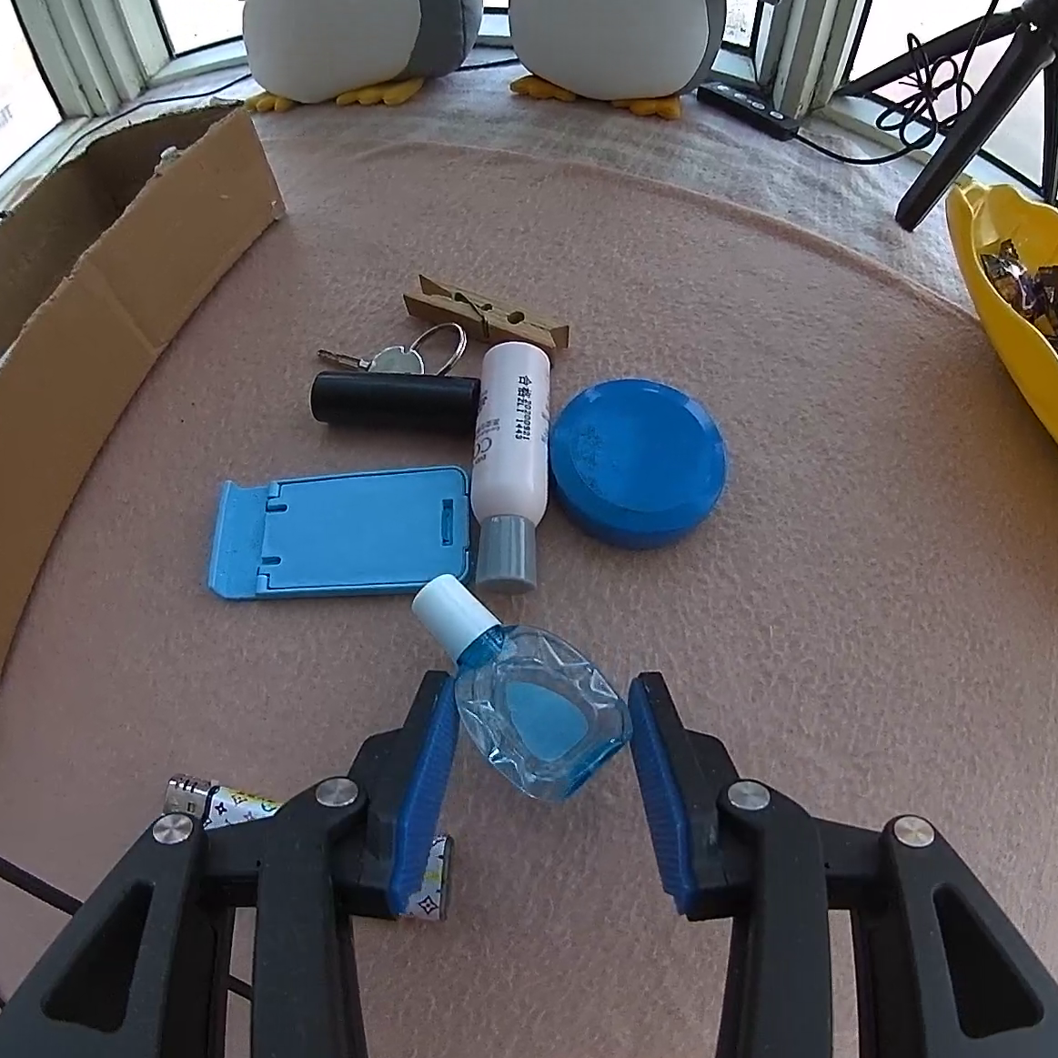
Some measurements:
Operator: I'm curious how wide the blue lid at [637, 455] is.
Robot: Around 4.8 centimetres.
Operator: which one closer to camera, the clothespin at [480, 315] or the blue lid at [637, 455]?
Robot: The blue lid.
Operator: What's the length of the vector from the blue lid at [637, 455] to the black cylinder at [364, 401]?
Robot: Around 8.1 centimetres.
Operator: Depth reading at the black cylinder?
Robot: Around 15.7 centimetres.
